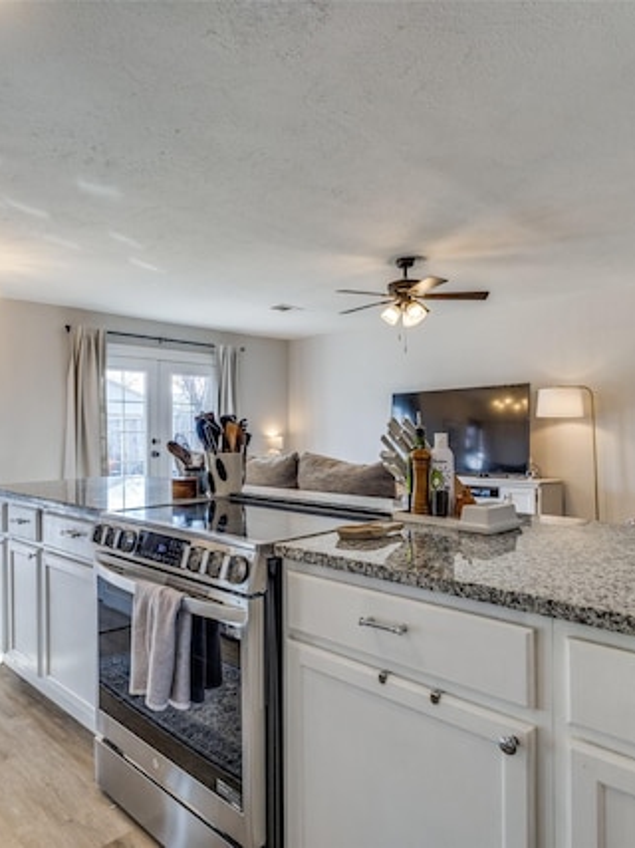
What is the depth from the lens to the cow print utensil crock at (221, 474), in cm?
248.8
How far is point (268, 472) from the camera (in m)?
3.660
